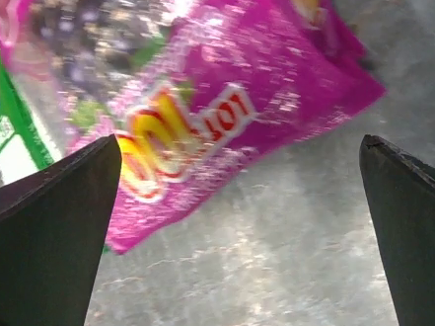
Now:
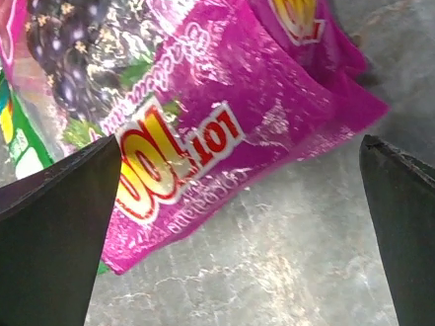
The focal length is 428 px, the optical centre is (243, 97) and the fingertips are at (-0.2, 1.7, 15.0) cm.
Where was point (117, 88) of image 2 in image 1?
[128, 69]
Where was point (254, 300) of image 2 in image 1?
[251, 277]
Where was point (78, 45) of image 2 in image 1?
[87, 27]
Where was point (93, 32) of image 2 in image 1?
[104, 13]
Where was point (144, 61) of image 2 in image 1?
[156, 43]
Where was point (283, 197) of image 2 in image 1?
[280, 177]
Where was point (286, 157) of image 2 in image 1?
[294, 134]
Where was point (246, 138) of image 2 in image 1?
[256, 117]
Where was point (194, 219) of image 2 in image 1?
[203, 196]
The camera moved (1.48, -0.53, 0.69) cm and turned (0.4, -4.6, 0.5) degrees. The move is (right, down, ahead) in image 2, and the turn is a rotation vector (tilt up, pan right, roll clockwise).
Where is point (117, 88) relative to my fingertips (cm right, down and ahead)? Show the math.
Same point in image 1: (128, 69)
Lens distortion: small
Corrected for the turn = (128, 69) rotated by (-0.4, 4.6, -0.5) degrees = (164, 73)
Disparity in x = 164 - 117 = 47 px
Pixels from centre = 164 - 243 = -79 px
Depth = (focal length · move right - pixels from centre · move ahead) / disparity = (428 · 1.48 - (-79) · 0.69) / 47 = (633.44 - (-54.51)) / 47 = 687.95 / 47 = 14.6 cm
Right of the camera = (x - centre x) · depth / focal length = (117 - 243) · 14.6 / 428 = -4.3 cm
Down from the camera = (y - centre y) · depth / focal length = (88 - 97) · 14.6 / 428 = -0.3 cm
From the fingertips = (right, down, depth) - fingertips = (-4.3, -0.3, 14.6) - (-0.2, 1.7, 15.0) = (-4.1, -2.0, -0.4) cm
Would closing now pinch that exact spot? maybe
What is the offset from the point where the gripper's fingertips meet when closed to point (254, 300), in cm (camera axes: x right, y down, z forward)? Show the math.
Same point in image 1: (251, 277)
Lens distortion: small
Corrected for the turn = (251, 277) rotated by (-0.4, 4.6, -0.5) degrees = (287, 281)
Disparity in x = 287 - 254 = 33 px
Pixels from centre = 287 - 243 = 44 px
Depth = (focal length · move right - pixels from centre · move ahead) / disparity = (428 · 1.48 - 44 · 0.69) / 33 = (633.44 - 30.36) / 33 = 603.08 / 33 = 18.3 cm
Right of the camera = (x - centre x) · depth / focal length = (254 - 243) · 18.3 / 428 = 0.5 cm
Down from the camera = (y - centre y) · depth / focal length = (300 - 97) · 18.3 / 428 = 8.7 cm
From the fingertips = (right, down, depth) - fingertips = (0.5, 8.7, 18.3) - (-0.2, 1.7, 15.0) = (0.7, 7.0, 3.3) cm
Would closing now pinch that exact spot? no
